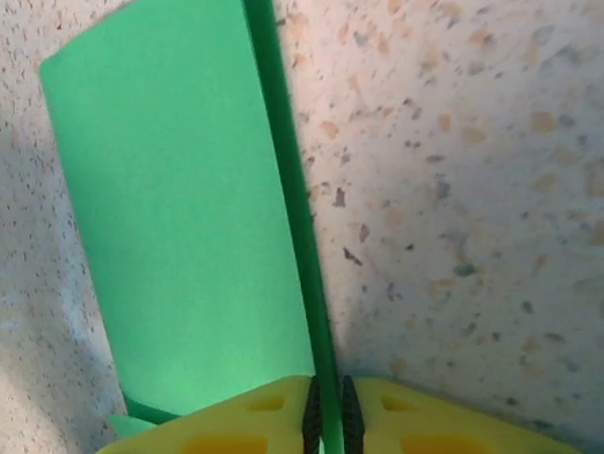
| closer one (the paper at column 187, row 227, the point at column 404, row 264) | the point at column 404, row 264 |
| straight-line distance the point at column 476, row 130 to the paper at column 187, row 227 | 7.2cm |
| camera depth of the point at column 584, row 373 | 6.6cm |
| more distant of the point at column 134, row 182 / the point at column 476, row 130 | the point at column 134, row 182 |
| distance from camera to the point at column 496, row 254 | 7.1cm |
